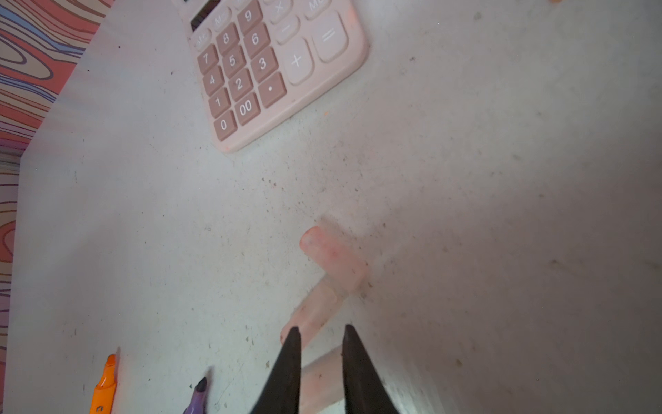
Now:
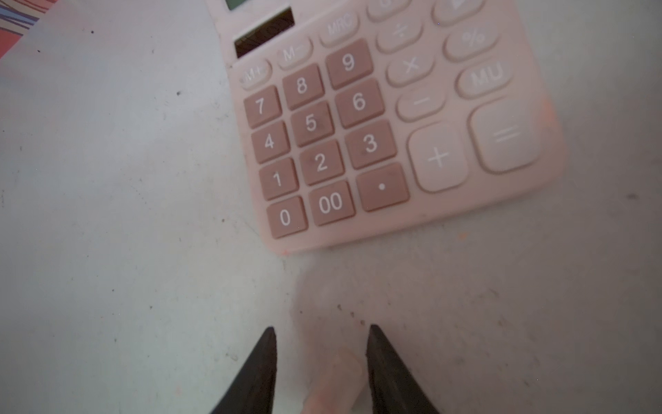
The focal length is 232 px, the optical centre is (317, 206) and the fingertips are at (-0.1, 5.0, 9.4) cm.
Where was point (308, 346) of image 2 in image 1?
[247, 208]
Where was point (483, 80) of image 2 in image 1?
[315, 5]
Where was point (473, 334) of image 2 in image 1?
[330, 171]
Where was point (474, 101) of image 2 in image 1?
[313, 20]
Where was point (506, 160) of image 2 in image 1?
[330, 52]
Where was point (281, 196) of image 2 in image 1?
[221, 113]
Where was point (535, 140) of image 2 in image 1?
[343, 34]
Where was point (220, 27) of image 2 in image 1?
[181, 14]
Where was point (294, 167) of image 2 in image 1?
[227, 92]
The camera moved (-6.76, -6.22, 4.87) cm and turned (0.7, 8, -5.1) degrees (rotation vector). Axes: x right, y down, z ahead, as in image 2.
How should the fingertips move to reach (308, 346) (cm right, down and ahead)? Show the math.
In image 1: (247, 208)
Lens distortion: small
Corrected for the turn = (247, 208) rotated by (-0.7, -8, 5.1) degrees = (210, 203)
Parallax in y = 203 - 346 = -143 px
Pixels from centre = 203 - 206 = -3 px
Depth = (focal length * move down - pixels from centre * move ahead) / parallax = (232 * (-6.22) - (-3) * 4.87) / (-143) = (-1443.04 - (-14.61)) / (-143) = -1428.43 / (-143) = 10.0 cm
Right of the camera ≈ -0.4 cm
Down from the camera ≈ 5.7 cm
Offset = (right, down, depth) - fingertips = (-0.4, 5.7, 10.0) - (-0.1, 5.0, 9.4) = (-0.3, 0.7, 0.6) cm
Between the fingers? yes
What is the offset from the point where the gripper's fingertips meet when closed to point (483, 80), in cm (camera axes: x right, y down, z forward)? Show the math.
In image 1: (315, 5)
Lens distortion: small
Corrected for the turn = (315, 5) rotated by (-0.7, -8, 5.1) degrees = (300, 8)
Parallax in x = 300 - 483 = -183 px
Pixels from centre = 300 - 317 = -17 px
Depth = (focal length * move right - pixels from centre * move ahead) / parallax = (232 * (-6.76) - (-17) * 4.87) / (-183) = (-1568.32 - (-82.79)) / (-183) = -1485.53 / (-183) = 8.1 cm
Right of the camera ≈ 5.9 cm
Down from the camera ≈ -4.1 cm
Offset = (right, down, depth) - fingertips = (5.9, -4.1, 8.1) - (-0.1, 5.0, 9.4) = (6.0, -9.1, -1.3) cm
Between the fingers? no
